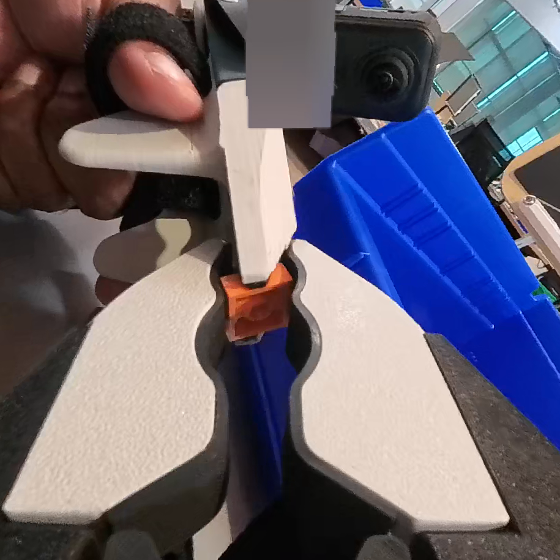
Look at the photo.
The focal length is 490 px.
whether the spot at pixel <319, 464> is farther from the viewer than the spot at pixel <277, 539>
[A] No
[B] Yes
[A] No
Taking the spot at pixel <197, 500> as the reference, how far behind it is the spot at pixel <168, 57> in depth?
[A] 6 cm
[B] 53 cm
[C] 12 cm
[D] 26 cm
[A] 6 cm
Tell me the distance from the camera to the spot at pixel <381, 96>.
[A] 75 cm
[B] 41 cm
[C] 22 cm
[C] 22 cm
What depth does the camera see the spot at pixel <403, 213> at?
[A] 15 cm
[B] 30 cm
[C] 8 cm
[B] 30 cm
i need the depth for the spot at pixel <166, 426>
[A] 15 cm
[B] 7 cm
[B] 7 cm
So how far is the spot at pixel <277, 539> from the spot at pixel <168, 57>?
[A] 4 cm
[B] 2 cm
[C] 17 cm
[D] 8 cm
[C] 17 cm
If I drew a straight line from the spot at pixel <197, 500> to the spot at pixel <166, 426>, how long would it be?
1 cm
